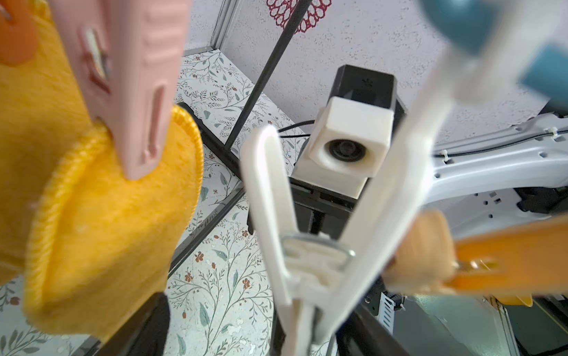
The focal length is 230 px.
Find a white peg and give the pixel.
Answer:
(300, 260)

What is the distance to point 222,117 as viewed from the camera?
64.2 cm

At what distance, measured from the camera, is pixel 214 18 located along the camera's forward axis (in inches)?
30.16

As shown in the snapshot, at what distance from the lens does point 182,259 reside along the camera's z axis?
14.61 inches

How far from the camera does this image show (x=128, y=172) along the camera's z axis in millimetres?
70

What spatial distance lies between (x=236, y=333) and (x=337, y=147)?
0.348 metres

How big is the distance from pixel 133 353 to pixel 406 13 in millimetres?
789

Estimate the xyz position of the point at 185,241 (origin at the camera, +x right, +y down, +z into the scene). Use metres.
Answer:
(-0.178, 0.106, 0.395)

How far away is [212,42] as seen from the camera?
83.6 centimetres

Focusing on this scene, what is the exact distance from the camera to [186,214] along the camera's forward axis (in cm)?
10.5

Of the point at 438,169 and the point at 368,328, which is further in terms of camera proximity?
the point at 438,169

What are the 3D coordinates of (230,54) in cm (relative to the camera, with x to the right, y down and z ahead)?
(-21.4, -45.0, 86.9)

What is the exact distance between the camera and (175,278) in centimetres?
34.6

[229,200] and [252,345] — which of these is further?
[229,200]

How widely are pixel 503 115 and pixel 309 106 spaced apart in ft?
1.658

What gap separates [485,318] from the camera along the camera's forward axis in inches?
32.11

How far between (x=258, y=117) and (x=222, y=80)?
17.4 cm

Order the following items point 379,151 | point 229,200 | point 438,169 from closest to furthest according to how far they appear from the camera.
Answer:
point 379,151 → point 438,169 → point 229,200
